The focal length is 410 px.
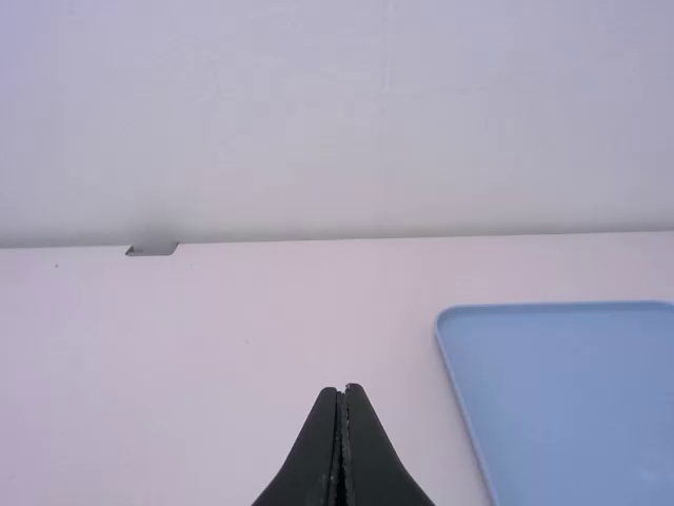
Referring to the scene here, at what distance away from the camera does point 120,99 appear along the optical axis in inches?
19.98

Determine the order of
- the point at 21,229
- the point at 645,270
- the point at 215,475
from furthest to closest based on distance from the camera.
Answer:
the point at 21,229
the point at 645,270
the point at 215,475

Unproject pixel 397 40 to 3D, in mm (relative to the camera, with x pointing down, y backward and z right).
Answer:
(-256, -484, 70)

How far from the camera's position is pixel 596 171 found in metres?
0.570

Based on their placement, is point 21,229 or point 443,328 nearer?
point 443,328

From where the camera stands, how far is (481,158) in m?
0.558

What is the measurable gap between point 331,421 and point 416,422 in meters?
0.272

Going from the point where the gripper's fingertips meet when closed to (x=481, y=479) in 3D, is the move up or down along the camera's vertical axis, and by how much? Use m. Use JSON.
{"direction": "down", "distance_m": 0.117}

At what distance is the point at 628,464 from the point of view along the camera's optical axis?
0.284 meters

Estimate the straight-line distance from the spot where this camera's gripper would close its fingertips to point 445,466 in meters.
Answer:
0.237

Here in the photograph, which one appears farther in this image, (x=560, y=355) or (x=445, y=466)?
(x=560, y=355)

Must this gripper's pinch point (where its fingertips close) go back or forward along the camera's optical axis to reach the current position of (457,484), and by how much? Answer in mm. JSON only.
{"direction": "forward", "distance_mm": 183}

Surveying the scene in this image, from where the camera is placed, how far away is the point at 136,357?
384 millimetres

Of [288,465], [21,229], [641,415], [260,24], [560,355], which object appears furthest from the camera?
[21,229]

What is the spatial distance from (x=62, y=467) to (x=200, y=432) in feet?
0.311

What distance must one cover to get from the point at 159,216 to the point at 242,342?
11.14 inches

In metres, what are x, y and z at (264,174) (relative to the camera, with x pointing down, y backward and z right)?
(-0.113, -0.561, -0.100)

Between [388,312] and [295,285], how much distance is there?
0.380 feet

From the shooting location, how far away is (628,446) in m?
0.295

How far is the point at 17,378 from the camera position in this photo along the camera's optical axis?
1.187 ft

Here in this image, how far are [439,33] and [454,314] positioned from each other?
327 mm

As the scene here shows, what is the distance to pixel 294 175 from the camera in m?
0.563

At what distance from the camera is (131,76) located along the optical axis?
1.621 feet

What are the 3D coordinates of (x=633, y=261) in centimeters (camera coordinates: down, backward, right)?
(0.5, -52.3, 37.8)

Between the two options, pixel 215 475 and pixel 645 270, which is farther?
pixel 645 270

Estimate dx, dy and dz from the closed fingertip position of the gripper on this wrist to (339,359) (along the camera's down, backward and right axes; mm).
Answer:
(59, -286, 1)

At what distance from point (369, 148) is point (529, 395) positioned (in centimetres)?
35.3
